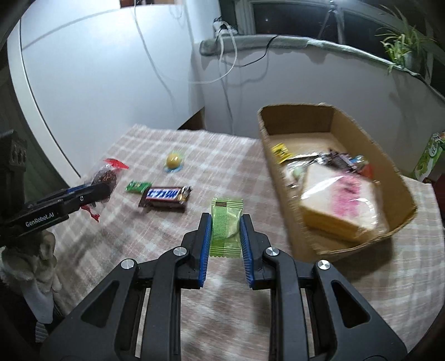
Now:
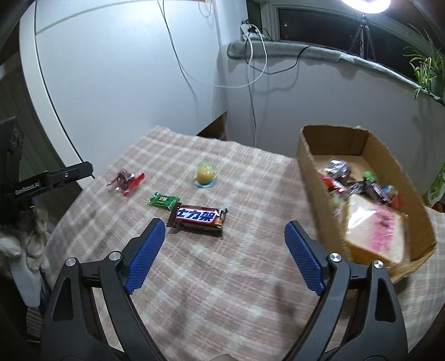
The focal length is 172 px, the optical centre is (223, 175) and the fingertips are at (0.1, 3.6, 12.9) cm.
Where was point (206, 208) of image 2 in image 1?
[171, 187]
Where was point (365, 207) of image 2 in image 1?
[327, 175]
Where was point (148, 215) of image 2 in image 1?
[124, 200]
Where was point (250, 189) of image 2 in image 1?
[213, 169]
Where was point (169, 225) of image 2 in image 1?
[140, 206]
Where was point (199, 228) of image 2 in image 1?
[166, 206]
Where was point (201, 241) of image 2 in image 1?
[168, 218]
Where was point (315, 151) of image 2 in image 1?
[279, 131]
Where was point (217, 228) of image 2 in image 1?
[180, 204]
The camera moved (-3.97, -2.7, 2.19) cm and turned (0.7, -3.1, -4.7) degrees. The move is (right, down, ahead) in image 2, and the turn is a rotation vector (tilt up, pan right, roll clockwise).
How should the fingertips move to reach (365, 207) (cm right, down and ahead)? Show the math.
Match in image 1: (327, 175)
Lens distortion: too large to triangulate
Depth ≈ 15.5 cm
Right of the camera ≈ 17.5 cm
Down from the camera ≈ 4.0 cm
From the fingertips = (right, down, depth) − fingertips = (17.5, 4.0, 15.5) − (0.1, 3.6, 12.9) = (17.4, 0.4, 2.6) cm
Between the fingers? no
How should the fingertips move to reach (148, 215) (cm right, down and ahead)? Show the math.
Match in image 1: (124, 200)
Lens distortion: large, but it has little effect on this depth
Corrected for the turn = (124, 200) rotated by (-0.7, 3.1, 4.7) degrees = (134, 194)
Shift in y = 194 − 215 = -21 px
Pixels from centre = 194 − 175 = 19 px
Depth = (focal length × move down − pixels from centre × move ahead) ÷ shift = (172 × (-2.7) − 19 × 2.19) ÷ (-21) = (-464.4 − 41.61) ÷ (-21) = -506.01 ÷ (-21) = 24.1 cm
Right of the camera ≈ -11.6 cm
Down from the camera ≈ 6.1 cm
From the fingertips = (right, down, depth) − fingertips = (-11.6, 6.1, 24.1) − (0.1, 3.6, 12.9) = (-11.7, 2.5, 11.2) cm
Between the fingers? no
